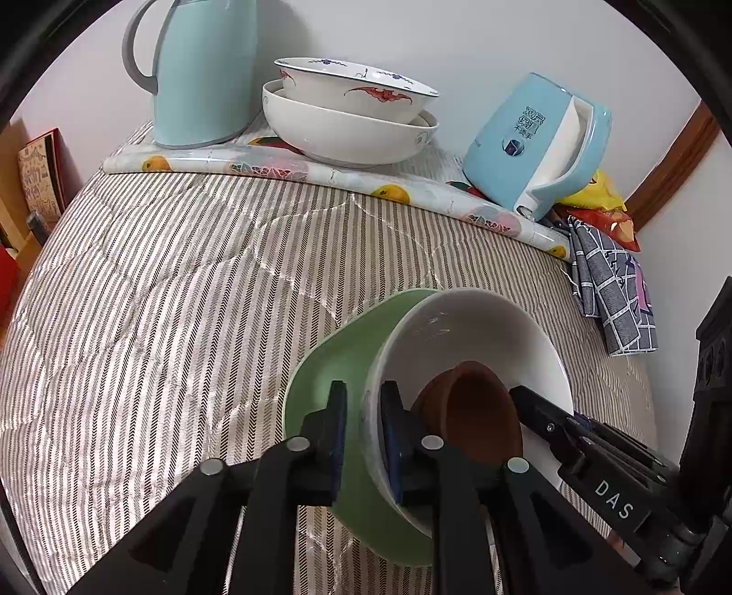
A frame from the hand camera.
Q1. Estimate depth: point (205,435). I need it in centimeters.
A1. 13.4 centimeters

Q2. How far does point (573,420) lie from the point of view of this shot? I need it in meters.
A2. 0.102 meters

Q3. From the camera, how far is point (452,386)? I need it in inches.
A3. 4.5 inches

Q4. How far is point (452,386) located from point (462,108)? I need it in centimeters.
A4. 42.4 centimeters

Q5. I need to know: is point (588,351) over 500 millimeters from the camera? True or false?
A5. false

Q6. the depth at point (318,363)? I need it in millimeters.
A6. 132 millimeters

